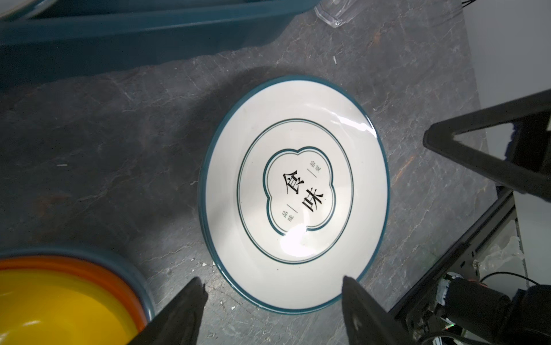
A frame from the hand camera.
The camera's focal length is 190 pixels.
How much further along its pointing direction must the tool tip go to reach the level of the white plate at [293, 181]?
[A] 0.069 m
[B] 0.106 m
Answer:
[B] 0.106 m
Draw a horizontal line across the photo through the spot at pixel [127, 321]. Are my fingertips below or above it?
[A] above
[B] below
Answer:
[A] above
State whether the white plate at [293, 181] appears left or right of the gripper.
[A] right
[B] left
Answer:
[A] right
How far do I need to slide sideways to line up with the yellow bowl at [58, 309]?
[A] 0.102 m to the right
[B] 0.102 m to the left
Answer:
[B] 0.102 m to the left
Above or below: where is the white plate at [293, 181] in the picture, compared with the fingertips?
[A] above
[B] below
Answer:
[A] above
